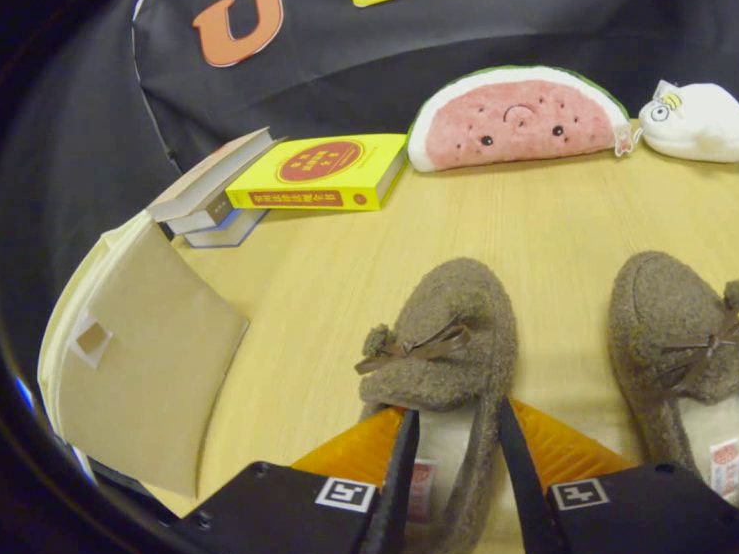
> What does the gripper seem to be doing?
Picking up or arranging a slipper
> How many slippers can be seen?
Two
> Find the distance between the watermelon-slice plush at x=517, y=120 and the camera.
In this image, the depth of the watermelon-slice plush at x=517, y=120 is roughly 32.1cm.
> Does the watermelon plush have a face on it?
Yes, it does
